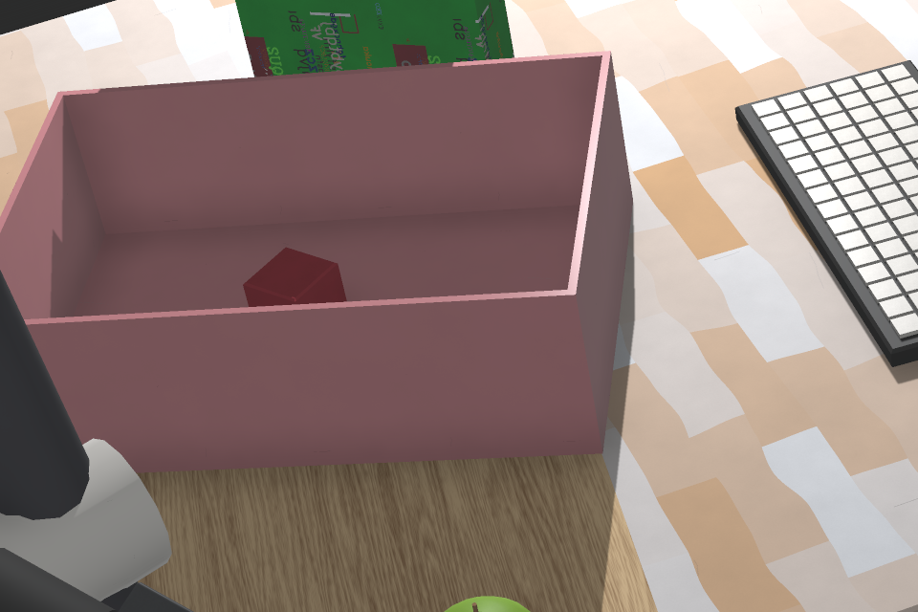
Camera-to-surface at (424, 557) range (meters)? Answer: It's roughly 1.43 m from the lens.
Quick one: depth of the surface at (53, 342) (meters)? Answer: It's roughly 1.47 m from the lens.
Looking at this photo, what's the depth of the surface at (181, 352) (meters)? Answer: The depth is 1.46 m.
